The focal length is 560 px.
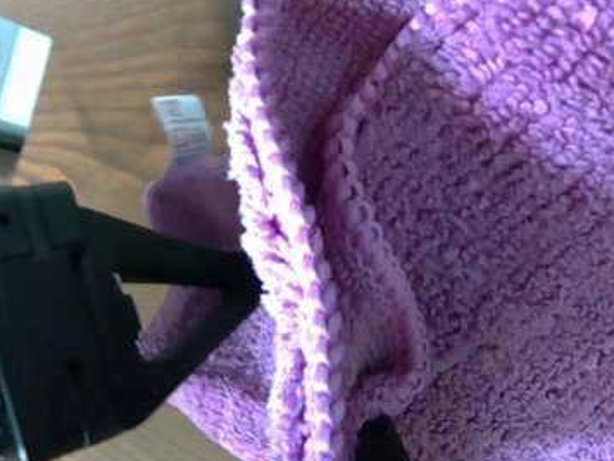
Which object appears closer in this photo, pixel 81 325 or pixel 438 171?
pixel 438 171

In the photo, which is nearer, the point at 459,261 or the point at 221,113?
the point at 459,261

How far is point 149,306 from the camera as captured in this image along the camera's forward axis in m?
0.278

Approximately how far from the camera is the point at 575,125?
118 mm

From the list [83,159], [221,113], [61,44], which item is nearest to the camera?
[221,113]

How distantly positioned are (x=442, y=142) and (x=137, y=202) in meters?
0.205

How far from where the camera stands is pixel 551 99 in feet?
0.391

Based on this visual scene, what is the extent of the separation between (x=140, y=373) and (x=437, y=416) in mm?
83

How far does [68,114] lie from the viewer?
34.8 centimetres

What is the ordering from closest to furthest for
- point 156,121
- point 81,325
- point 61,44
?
point 81,325
point 156,121
point 61,44

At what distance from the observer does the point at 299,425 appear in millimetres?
76

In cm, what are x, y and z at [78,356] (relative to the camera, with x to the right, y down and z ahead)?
(-5.7, 3.2, 14.3)

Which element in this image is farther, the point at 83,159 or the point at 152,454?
the point at 83,159

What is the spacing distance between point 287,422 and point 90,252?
0.102 metres

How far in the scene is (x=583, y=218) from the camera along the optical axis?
0.118m

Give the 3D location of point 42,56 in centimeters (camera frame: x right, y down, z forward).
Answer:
(-8.0, -5.3, 17.5)

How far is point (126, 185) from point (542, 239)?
23.2cm

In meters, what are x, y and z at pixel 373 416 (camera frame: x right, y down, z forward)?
(0.010, 0.029, 0.085)

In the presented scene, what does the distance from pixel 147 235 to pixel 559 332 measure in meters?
0.124

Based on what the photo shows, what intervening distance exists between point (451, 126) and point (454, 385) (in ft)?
0.194

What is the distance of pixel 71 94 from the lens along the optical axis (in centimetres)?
34.6

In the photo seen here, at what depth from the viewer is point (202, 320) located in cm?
19.8

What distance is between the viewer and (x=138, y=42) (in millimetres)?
301
